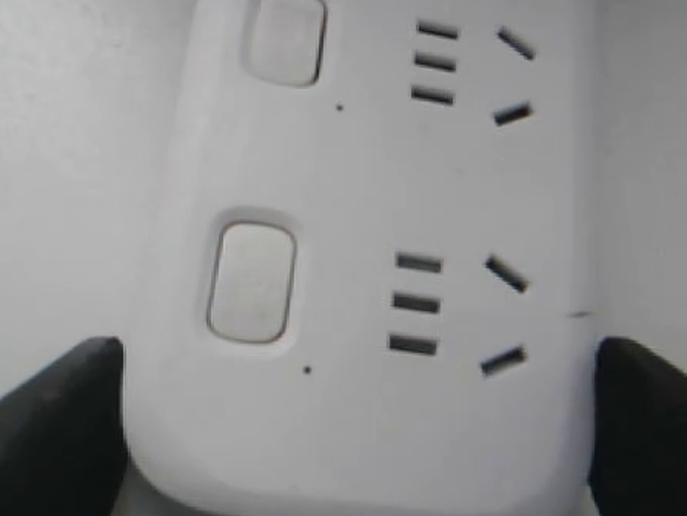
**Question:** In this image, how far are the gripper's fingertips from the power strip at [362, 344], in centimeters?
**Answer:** 1.6 cm, roughly.

